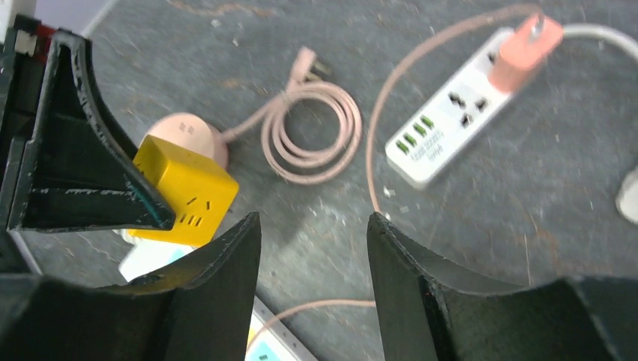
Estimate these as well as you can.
> Project the fingertip-to-plug at (x=526, y=49) vector onto the approach axis: how long is it (cm)?
14.3 cm.
> How far in front of the tool tip does the white power strip at (x=466, y=103) sit along the approach axis, ignoring sideways offset (cm)?
15.1 cm.
> In the left-right direction, how far is the plug at (x=526, y=49) from the fingers (cm)?
Right 15.5 cm.
